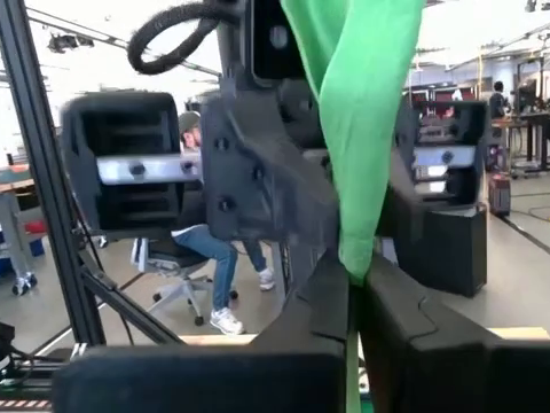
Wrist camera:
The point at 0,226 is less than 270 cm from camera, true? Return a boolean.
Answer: False
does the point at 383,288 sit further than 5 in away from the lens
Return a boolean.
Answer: False
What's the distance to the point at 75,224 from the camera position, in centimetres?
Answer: Approximately 60.2 cm.
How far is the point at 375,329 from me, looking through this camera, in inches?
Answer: Approximately 3.0 in.
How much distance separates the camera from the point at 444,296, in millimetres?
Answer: Approximately 2531 mm.
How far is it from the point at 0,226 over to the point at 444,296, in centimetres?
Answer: Approximately 386.5 cm.
